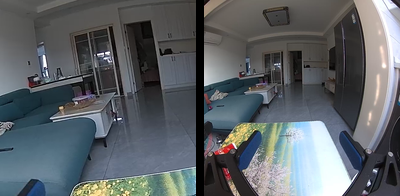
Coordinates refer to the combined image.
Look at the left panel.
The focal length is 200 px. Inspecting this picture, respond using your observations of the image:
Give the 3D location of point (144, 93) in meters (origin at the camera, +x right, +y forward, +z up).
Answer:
(1.205, 4.998, 0.138)

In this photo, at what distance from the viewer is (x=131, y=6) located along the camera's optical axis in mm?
4759

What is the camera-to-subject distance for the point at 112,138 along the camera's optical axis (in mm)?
2198

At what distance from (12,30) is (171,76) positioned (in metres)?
4.005

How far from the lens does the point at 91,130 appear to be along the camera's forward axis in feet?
5.385

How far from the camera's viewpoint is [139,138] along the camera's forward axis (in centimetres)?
207.8

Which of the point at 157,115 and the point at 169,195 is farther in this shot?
the point at 157,115

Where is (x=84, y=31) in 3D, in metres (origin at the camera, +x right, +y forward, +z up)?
(-0.390, 5.049, 1.790)

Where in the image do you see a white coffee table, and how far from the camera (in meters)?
(91,112), 1.933 meters

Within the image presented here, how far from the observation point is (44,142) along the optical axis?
4.101 feet

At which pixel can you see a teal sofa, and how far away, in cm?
(19, 144), 133.3 cm

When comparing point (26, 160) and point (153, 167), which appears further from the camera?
point (153, 167)

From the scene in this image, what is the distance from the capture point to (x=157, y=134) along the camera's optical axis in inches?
81.24

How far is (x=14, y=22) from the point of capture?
3.583 m

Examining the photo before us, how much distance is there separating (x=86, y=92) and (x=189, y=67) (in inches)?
115.27

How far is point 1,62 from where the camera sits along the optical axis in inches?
123.12

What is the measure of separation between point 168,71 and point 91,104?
3.329 m

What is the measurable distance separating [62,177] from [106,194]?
0.433 m

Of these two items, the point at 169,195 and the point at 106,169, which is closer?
the point at 169,195
